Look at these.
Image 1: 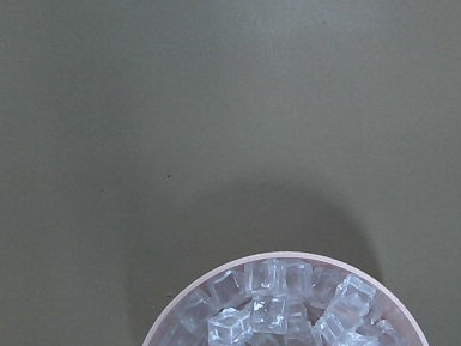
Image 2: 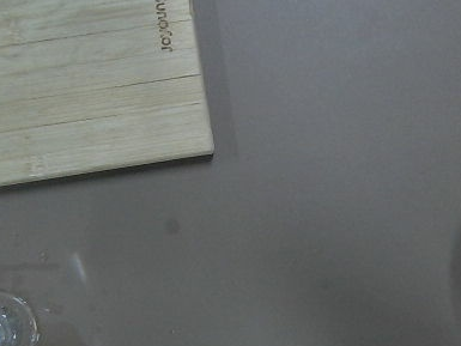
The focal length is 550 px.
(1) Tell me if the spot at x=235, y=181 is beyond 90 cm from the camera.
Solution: nope
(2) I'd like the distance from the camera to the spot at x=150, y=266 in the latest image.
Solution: Maybe 47.2 cm.
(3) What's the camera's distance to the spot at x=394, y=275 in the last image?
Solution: The spot at x=394, y=275 in the last image sits about 45.5 cm away.
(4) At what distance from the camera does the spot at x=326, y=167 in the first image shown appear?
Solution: Estimated at 43.5 cm.
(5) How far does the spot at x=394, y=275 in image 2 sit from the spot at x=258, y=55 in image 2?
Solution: Looks like 21.7 cm.
